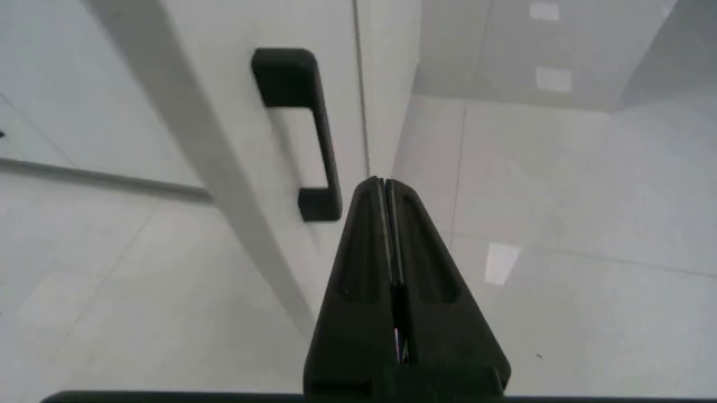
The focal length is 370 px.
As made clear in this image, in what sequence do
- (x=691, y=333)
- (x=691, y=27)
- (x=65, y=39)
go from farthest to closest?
(x=691, y=27) > (x=691, y=333) > (x=65, y=39)

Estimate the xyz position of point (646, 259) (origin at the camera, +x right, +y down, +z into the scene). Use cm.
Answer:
(64.8, 12.5, 82.9)

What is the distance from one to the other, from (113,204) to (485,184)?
3.479 ft

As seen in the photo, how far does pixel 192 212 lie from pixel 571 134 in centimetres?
112.3

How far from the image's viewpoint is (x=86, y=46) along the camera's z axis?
23.04 inches

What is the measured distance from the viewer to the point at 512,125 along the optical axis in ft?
3.741

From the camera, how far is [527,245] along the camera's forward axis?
872mm

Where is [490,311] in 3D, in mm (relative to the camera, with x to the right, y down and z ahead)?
(276, 229, 778)

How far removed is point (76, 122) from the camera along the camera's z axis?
0.744 meters

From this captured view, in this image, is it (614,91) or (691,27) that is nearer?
(614,91)

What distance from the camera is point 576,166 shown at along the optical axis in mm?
1019

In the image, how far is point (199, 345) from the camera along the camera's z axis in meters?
0.771

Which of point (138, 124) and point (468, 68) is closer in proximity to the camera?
point (138, 124)

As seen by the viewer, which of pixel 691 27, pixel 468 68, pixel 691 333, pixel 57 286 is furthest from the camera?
pixel 691 27

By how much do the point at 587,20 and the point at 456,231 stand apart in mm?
643

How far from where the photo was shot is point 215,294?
845 millimetres

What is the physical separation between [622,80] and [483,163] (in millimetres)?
457

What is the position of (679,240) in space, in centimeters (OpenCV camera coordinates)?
(74.0, 8.4, 85.1)

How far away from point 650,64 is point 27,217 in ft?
6.781

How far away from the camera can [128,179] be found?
889 millimetres

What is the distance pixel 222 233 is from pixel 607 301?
0.907 metres

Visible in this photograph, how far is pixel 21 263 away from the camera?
957mm

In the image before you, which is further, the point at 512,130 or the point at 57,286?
the point at 512,130
